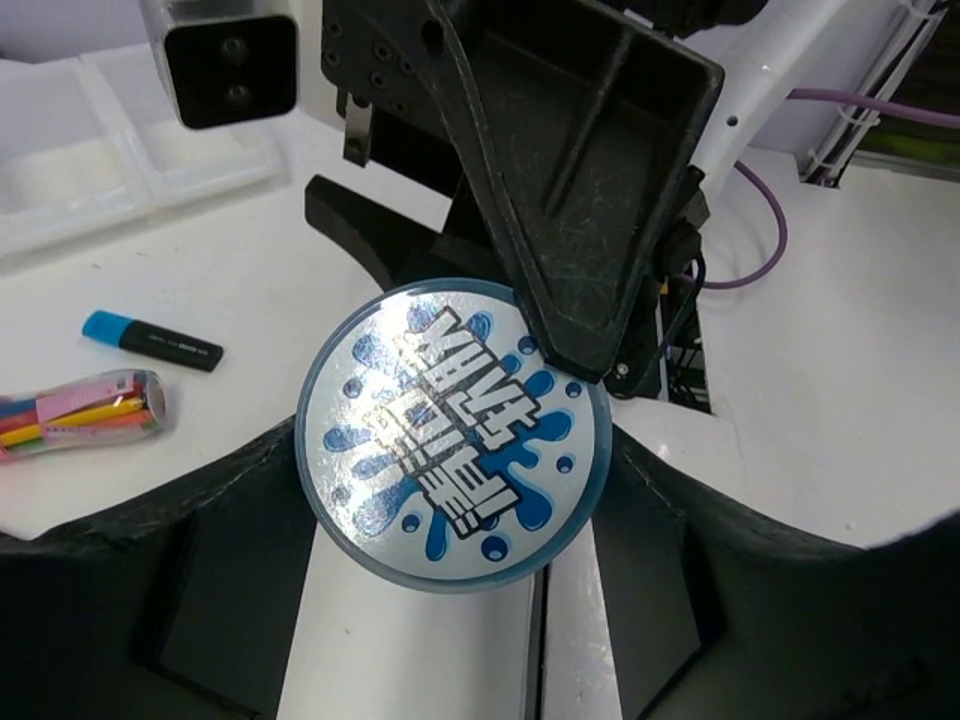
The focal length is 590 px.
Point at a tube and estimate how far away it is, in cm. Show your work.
Pixel: (83, 422)
Edges: (75, 381), (85, 446)
Size in the image = √((85 - 75)² + (446 - 381)²) = 66 px
Actual size ≈ 4.4 cm
Depth = focal length · actual size / size in the image = 590 · 4.4 / 66 = 39.3 cm
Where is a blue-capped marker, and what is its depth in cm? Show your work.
Pixel: (150, 339)
Edges: (84, 322), (219, 359)
Size in the image = √((219 - 84)² + (359 - 322)²) = 140 px
Actual size ≈ 11.0 cm
Depth = focal length · actual size / size in the image = 590 · 11.0 / 140 = 46.4 cm
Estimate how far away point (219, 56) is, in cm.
18.1
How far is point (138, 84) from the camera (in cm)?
58.9
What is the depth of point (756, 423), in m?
0.481
